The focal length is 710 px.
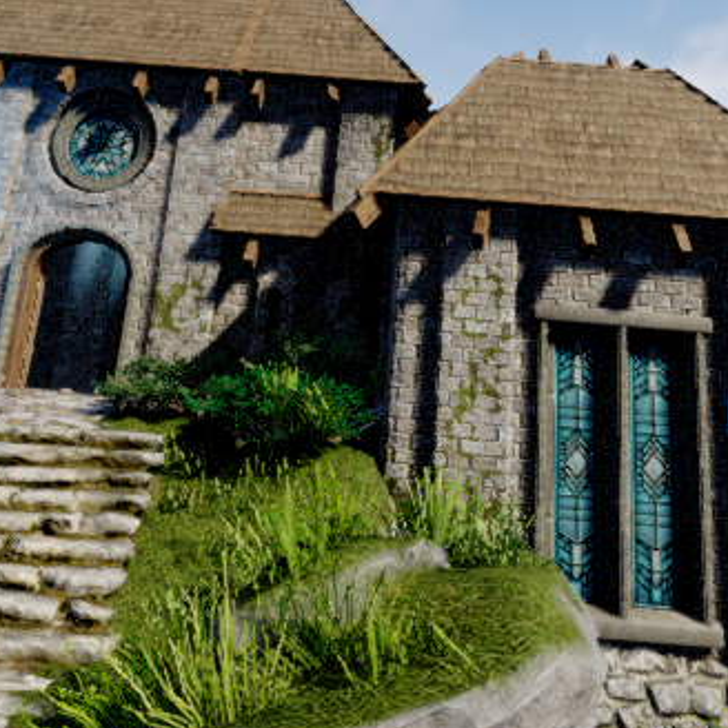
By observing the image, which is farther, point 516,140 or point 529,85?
point 529,85

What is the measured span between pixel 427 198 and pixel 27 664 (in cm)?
639

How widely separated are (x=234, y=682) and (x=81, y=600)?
129 inches

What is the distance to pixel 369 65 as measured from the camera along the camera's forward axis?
12518 mm

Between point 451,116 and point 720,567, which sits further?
point 451,116

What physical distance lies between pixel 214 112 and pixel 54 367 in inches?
332

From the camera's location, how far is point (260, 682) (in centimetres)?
443

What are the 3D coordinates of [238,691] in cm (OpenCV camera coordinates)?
(-73, 186, 467)

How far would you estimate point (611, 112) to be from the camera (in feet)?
34.4

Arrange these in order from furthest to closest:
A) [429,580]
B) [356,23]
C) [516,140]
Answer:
[356,23] → [516,140] → [429,580]

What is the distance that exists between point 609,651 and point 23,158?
12.0 metres

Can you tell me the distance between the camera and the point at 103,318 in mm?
17803

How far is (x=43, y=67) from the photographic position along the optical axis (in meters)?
12.7

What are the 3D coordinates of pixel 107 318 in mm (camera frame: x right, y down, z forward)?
(-6417, -1282, 18054)

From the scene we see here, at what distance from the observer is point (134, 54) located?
12387 mm

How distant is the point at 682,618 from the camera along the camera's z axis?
30.6ft

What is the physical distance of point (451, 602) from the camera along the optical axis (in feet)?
17.3

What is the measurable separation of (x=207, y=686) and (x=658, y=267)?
760 cm

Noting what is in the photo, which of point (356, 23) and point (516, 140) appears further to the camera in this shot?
point (356, 23)

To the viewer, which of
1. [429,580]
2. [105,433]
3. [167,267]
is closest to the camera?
[429,580]

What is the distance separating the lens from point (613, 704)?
29.0ft

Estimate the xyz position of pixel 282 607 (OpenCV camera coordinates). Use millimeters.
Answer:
(-505, 1469, 4884)

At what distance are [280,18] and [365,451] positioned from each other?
9.09 meters
